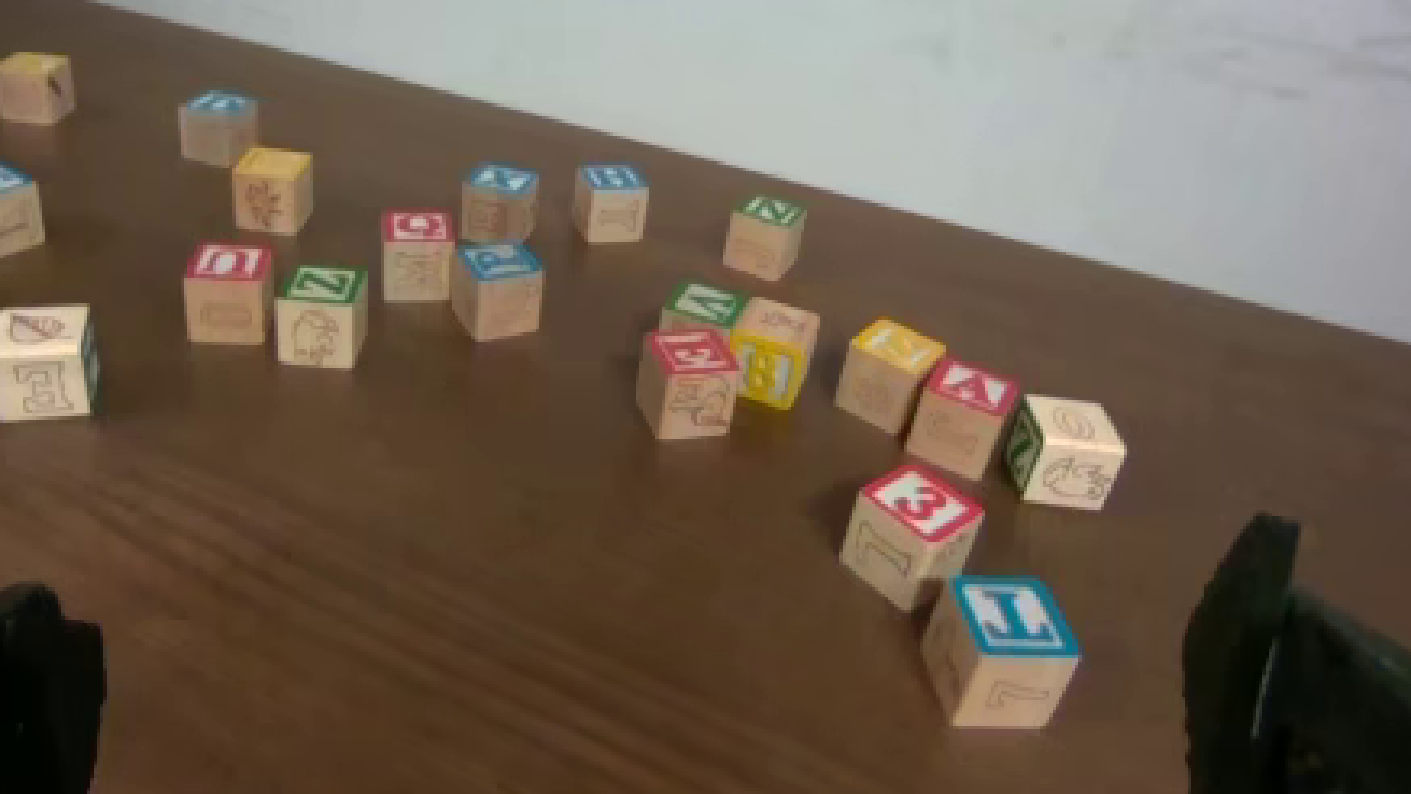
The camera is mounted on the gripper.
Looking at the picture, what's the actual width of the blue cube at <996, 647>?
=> About 4.3 cm across.
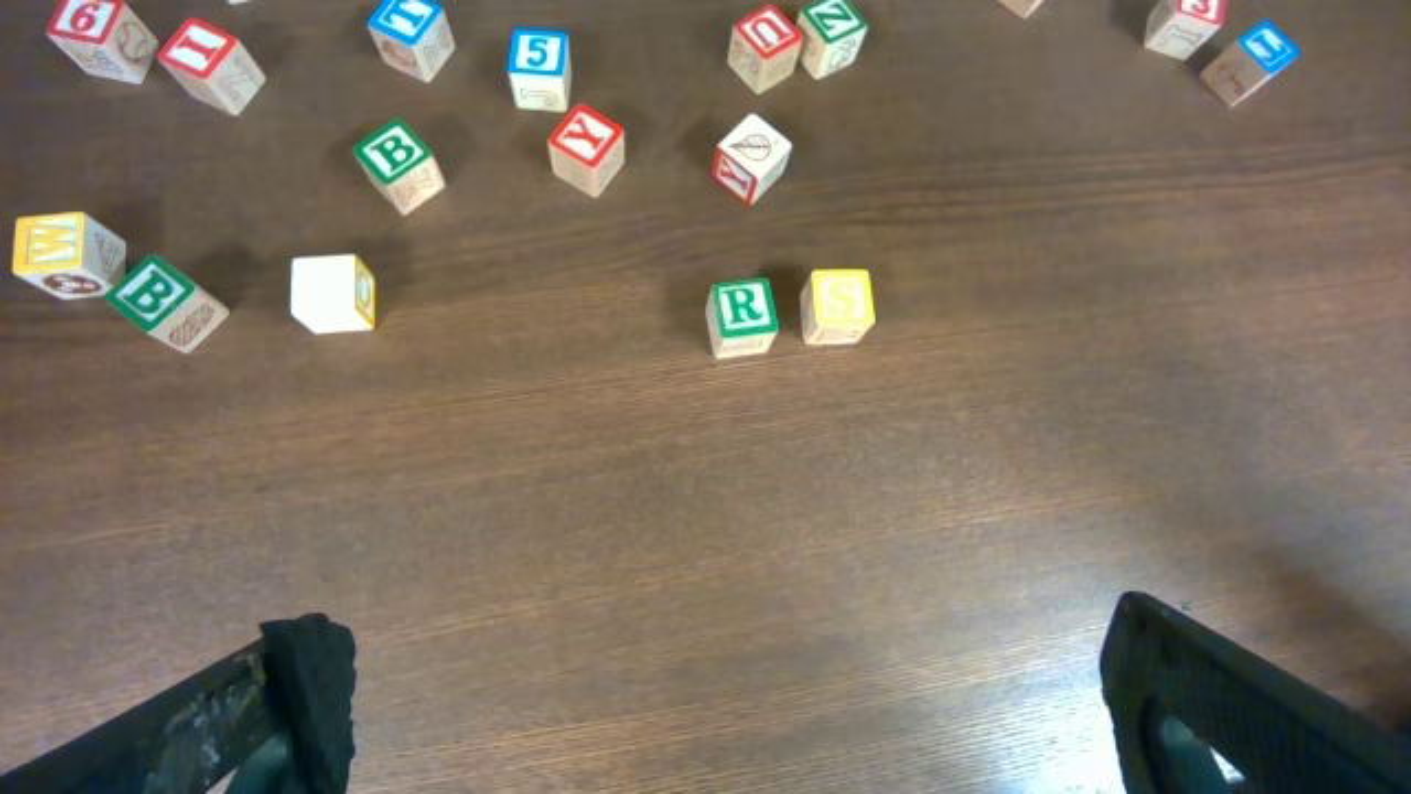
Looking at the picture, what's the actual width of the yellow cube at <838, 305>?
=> About 3.7 cm across.
